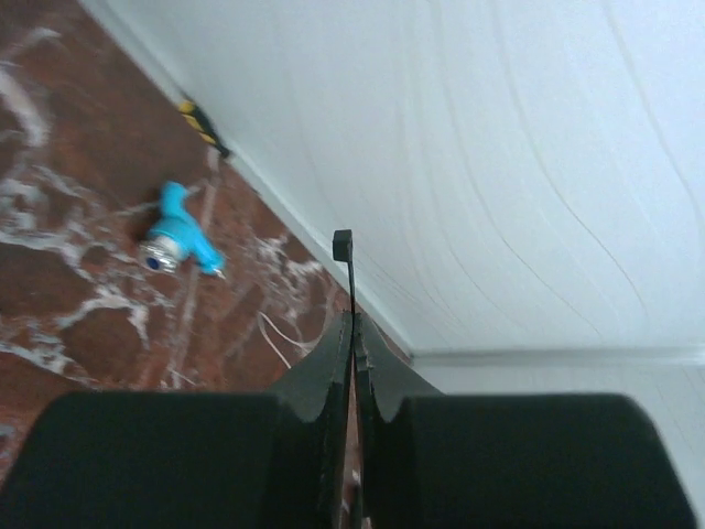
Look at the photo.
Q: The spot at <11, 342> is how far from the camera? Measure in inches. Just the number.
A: 11.8
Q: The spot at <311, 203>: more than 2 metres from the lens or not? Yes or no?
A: no
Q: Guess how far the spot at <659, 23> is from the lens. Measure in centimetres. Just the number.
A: 33.7
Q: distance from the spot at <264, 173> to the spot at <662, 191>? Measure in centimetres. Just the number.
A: 47.7
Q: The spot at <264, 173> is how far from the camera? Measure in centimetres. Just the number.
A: 57.4
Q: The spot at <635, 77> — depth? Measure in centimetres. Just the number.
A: 37.7
